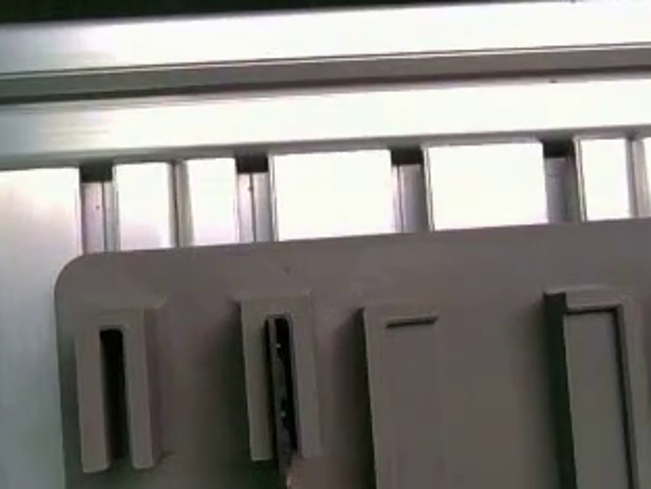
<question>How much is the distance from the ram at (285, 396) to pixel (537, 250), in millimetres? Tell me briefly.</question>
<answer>Pixel (537, 250) lies at a distance from the ram at (285, 396) of about 75 millimetres.</answer>
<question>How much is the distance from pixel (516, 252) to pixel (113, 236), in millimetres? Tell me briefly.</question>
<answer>Pixel (113, 236) lies at a distance from pixel (516, 252) of about 100 millimetres.</answer>
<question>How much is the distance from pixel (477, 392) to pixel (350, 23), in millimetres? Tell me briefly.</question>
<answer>Pixel (350, 23) lies at a distance from pixel (477, 392) of about 98 millimetres.</answer>
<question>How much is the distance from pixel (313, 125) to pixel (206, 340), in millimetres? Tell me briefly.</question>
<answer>Pixel (206, 340) lies at a distance from pixel (313, 125) of about 61 millimetres.</answer>
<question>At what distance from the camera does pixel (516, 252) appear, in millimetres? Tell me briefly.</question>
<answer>Measured from the camera, pixel (516, 252) is 209 millimetres away.</answer>
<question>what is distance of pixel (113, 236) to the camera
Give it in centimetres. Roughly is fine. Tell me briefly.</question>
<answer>Pixel (113, 236) is at a depth of 21 centimetres.</answer>
